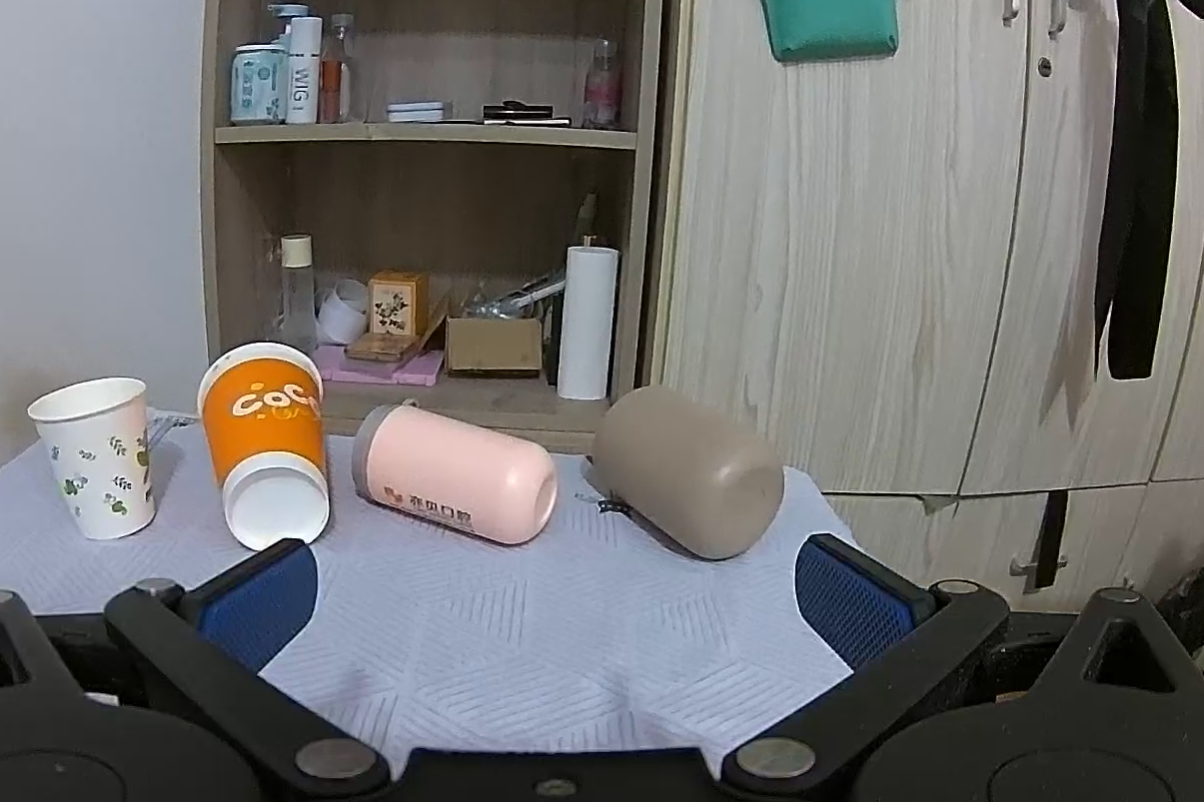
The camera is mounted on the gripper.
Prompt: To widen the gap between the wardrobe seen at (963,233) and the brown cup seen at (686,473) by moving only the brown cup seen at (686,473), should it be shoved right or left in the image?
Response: left

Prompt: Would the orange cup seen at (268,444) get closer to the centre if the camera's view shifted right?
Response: no

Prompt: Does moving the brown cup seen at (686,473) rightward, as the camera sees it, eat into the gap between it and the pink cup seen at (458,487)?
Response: no

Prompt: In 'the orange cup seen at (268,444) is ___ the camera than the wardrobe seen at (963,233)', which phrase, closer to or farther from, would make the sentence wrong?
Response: farther from

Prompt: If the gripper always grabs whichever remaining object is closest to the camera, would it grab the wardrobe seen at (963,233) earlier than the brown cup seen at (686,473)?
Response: no

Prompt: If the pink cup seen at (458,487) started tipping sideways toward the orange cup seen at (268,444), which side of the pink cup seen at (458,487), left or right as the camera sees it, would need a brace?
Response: left

